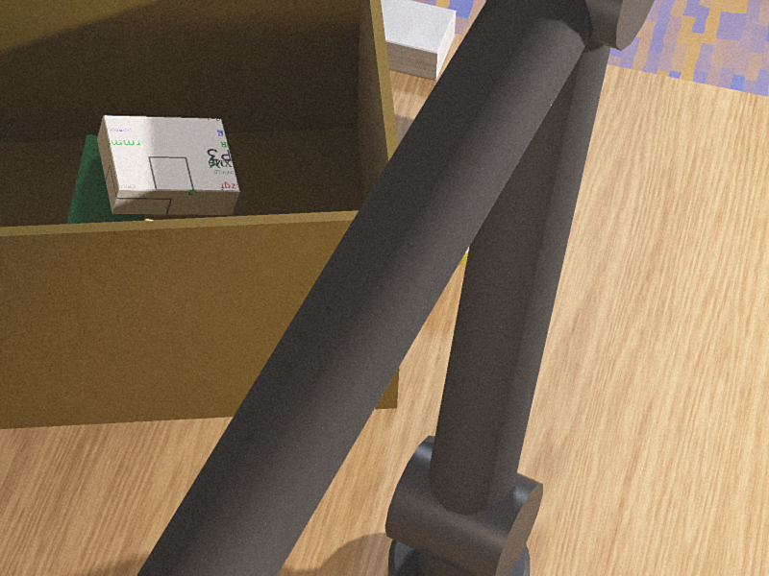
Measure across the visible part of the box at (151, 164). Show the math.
Physical size ≈ 9.6 cm
Opposite edges: (101, 164), (232, 166)
Size in pixels = √((232 − 101)² + (166 − 164)²) = 131 px
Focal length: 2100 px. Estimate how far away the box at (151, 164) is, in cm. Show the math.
Distance from the camera = focal length × physical size ÷ size in pixels = 2100 × 9.6 ÷ 131 = 153.9 cm
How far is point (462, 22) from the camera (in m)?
2.980
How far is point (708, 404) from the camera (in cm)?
160.9
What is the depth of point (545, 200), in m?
1.213
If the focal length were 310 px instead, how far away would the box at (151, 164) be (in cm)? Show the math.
Distance from the camera = focal length × physical size ÷ size in pixels = 310 × 9.6 ÷ 131 = 22.7 cm
